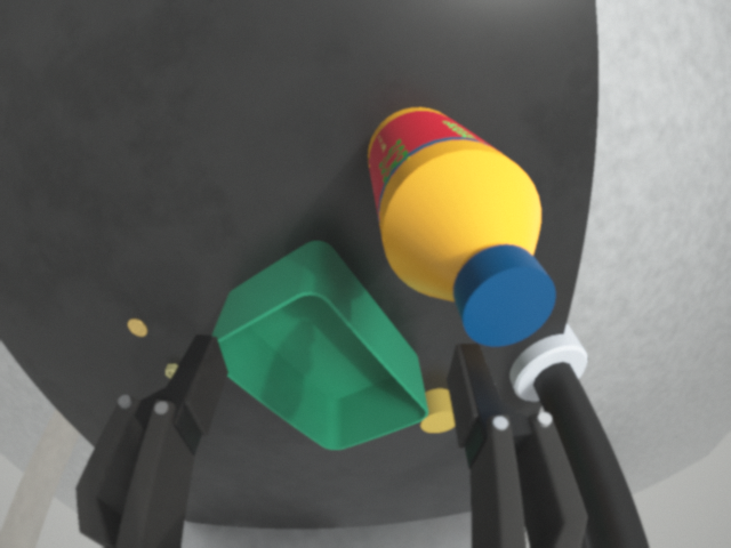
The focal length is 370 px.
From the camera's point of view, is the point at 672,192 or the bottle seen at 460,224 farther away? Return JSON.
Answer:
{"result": "point at 672,192"}
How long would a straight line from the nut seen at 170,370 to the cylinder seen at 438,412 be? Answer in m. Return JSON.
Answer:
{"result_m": 0.281}
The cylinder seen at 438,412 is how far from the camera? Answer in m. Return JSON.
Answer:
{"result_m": 0.351}
